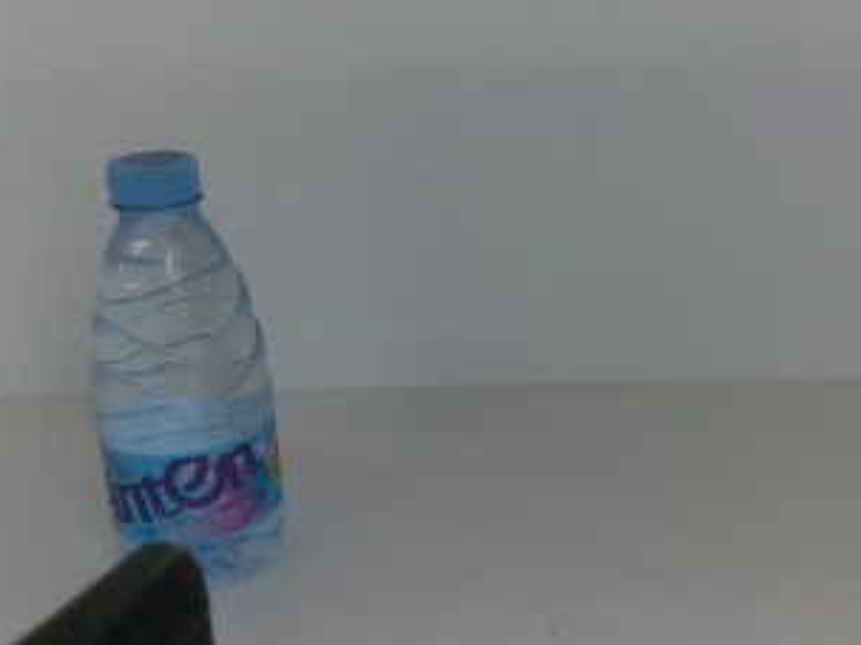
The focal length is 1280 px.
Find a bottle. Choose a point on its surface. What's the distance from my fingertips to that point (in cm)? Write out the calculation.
Where the fingertips would meet: pixel (600, 624), depth ≈ 11.9 cm
Bottle: pixel (183, 407), depth ≈ 46.8 cm
Ahead = object depth - fingertip depth = 46.8 - 11.9 = 34.9 cm
Right of the fingertips ≈ -13.2 cm
Down from the fingertips ≈ 1.4 cm
Straight-line distance = sqrt(ahead^2 + right^2 + down^2) = sqrt(34.9^2 + (-13.2)^2 + 1.4^2) = 37.3 cm
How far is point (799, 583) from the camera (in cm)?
48.0
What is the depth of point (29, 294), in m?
0.66
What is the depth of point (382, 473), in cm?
57.6
